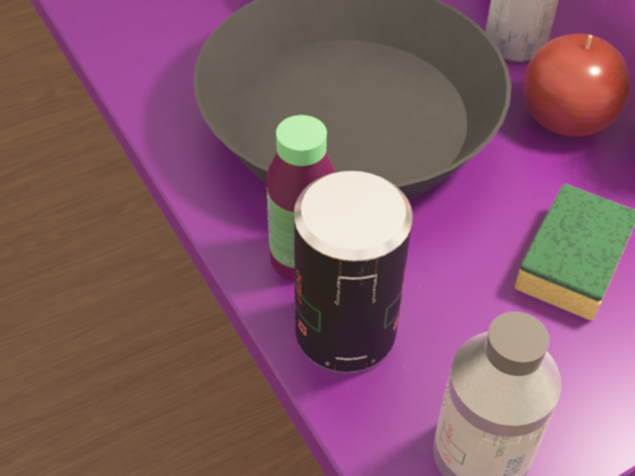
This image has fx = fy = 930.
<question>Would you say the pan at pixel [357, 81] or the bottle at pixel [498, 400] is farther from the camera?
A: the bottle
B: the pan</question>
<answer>B</answer>
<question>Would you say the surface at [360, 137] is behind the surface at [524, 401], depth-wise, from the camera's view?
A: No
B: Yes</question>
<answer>B</answer>
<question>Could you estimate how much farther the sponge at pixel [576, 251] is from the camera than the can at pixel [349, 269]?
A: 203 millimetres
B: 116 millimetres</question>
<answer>B</answer>
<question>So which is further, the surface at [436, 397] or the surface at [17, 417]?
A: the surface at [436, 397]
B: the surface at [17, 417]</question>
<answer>B</answer>
